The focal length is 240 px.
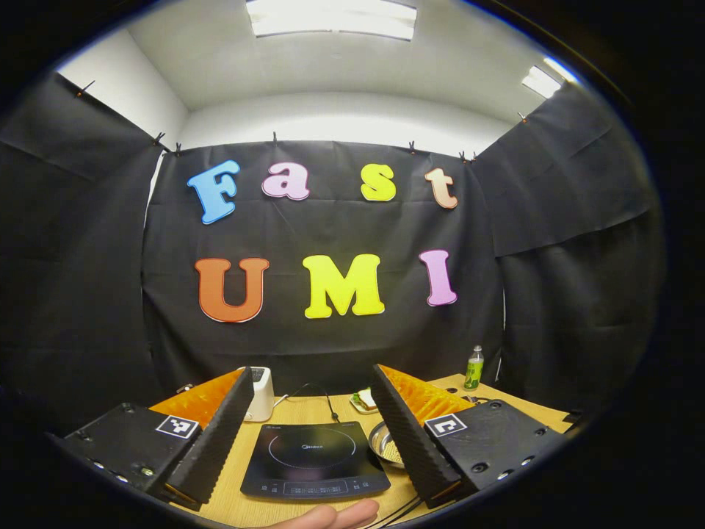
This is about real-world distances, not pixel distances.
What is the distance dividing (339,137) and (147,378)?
1.697 metres

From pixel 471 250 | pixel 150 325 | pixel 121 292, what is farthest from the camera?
pixel 471 250

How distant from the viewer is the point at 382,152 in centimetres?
117.6

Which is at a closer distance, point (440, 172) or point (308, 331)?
point (308, 331)

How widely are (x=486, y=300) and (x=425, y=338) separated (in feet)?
1.207

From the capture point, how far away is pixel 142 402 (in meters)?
0.450

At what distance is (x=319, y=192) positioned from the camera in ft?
3.408

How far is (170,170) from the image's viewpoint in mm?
836

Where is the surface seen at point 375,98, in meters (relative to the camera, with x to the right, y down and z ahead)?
(0.320, -1.872, 1.777)

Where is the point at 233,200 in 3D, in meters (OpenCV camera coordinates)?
(-0.528, -0.334, 0.930)

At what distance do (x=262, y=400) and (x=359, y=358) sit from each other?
18.37 inches

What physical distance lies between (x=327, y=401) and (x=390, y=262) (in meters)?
0.698

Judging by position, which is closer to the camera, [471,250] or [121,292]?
[121,292]

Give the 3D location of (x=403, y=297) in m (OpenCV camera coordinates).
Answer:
(0.225, 0.163, 0.997)

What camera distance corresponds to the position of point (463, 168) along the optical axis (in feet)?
4.075

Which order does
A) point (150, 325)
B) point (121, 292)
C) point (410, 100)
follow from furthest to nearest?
point (410, 100), point (150, 325), point (121, 292)

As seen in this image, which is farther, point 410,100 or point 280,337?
point 410,100

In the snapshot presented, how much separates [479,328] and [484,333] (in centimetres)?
4.6

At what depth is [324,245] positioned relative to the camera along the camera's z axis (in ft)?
3.241

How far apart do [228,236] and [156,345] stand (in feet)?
2.044

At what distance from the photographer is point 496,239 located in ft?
3.533

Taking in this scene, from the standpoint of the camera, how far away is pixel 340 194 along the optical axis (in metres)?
1.059

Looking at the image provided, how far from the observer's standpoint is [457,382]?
2.567 feet
